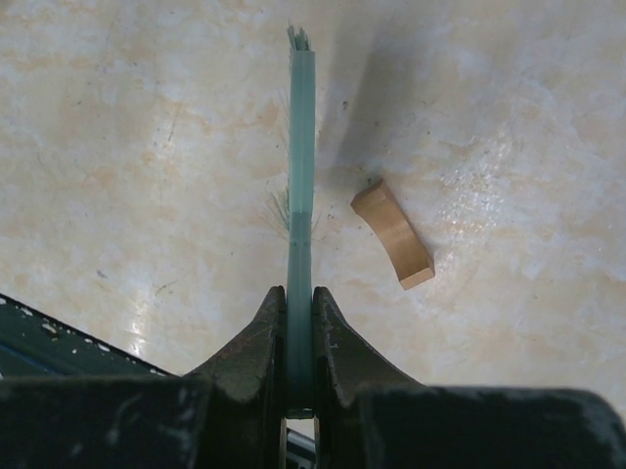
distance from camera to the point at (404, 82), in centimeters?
28.3 cm.
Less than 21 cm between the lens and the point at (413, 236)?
No.
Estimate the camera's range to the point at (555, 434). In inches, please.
1.6 in.
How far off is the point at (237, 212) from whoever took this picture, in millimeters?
346 mm.
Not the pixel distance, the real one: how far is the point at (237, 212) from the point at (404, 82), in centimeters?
16.2 cm.
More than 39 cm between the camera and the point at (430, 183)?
No.
